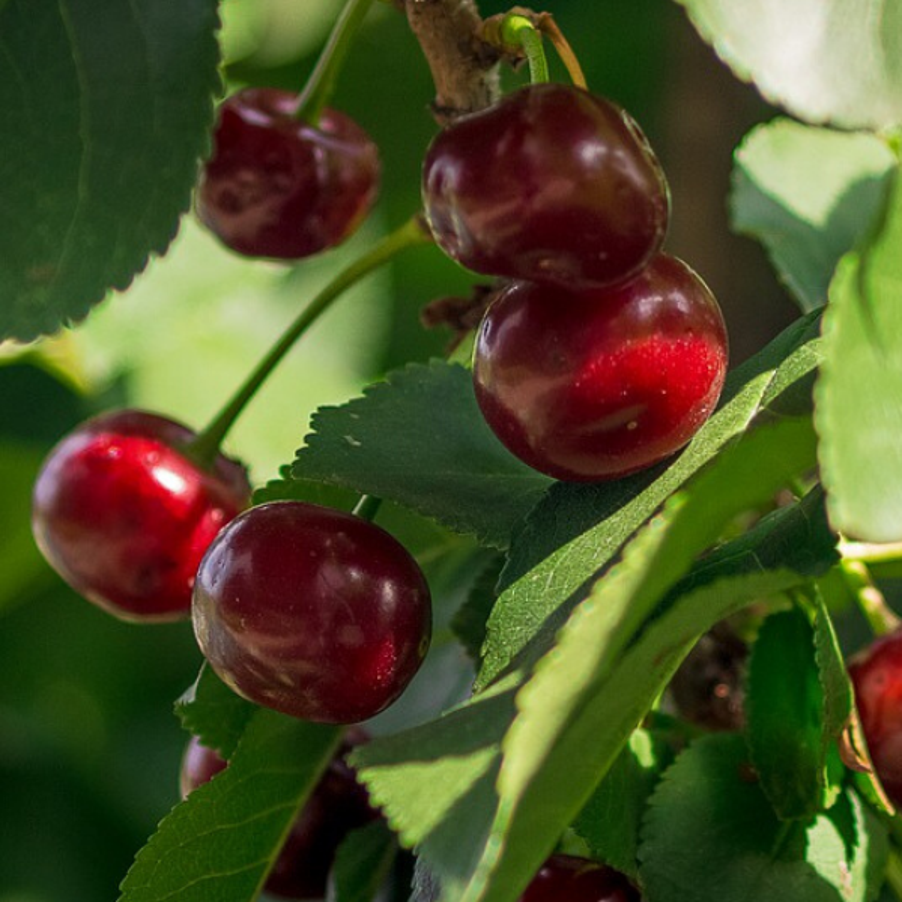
* **the dark red cherry at (600, 372) aperture needed:** 2.0 centimeters
* **the cherry cluster at (576, 283) tip-to-tip length:** 3.1 centimeters
* **closest to lens, the cherry cluster at (576, 283) or the cherry stem at (298, 329):** The cherry cluster
